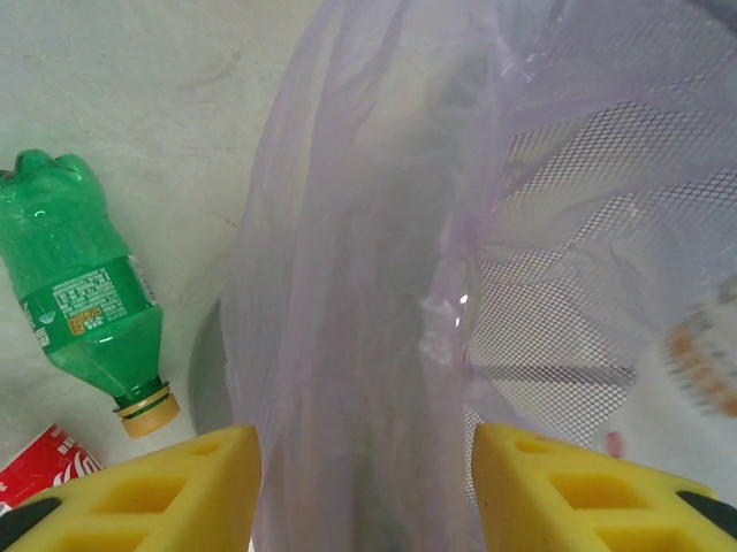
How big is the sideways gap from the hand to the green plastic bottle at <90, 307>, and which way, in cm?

left 13.9

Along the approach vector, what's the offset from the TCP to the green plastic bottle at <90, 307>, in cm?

13.1

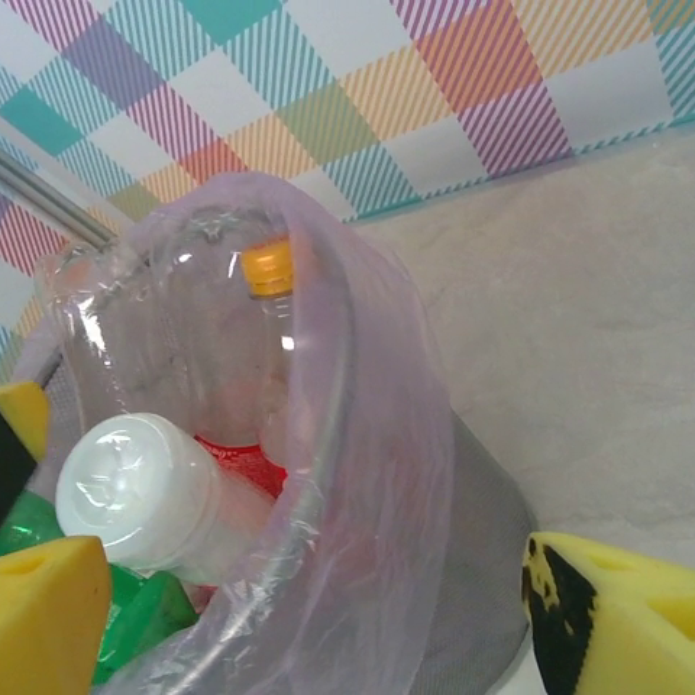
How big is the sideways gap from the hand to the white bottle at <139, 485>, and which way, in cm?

left 5.8

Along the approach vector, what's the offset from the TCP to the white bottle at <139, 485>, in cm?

8.6

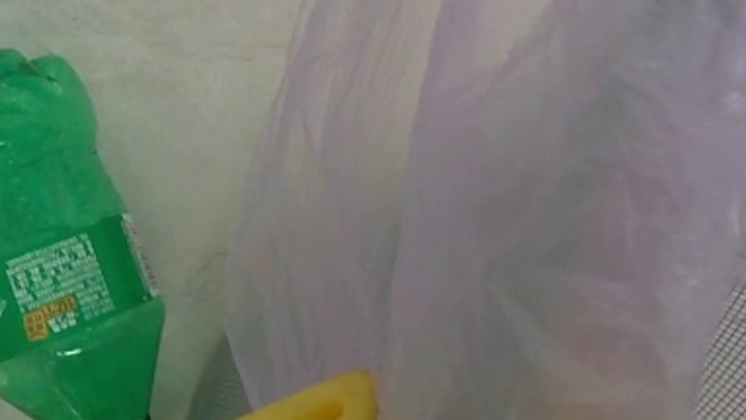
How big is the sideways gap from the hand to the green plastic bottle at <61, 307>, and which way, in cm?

left 11.4

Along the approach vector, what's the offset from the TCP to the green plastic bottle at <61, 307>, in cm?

12.6

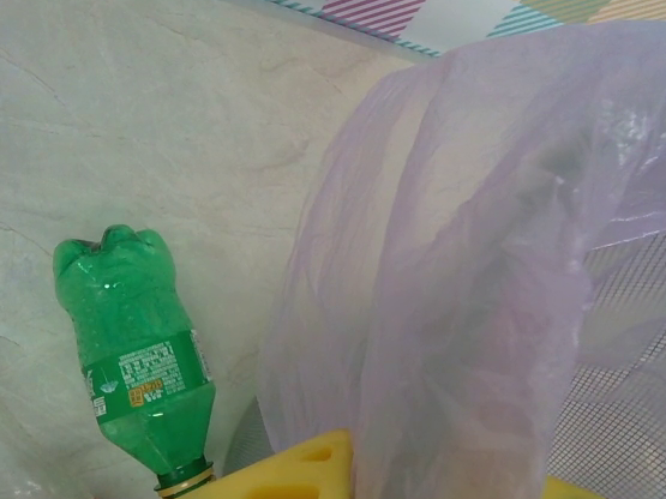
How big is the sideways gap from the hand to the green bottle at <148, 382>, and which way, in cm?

left 11.8

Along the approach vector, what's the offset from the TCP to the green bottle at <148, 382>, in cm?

12.6

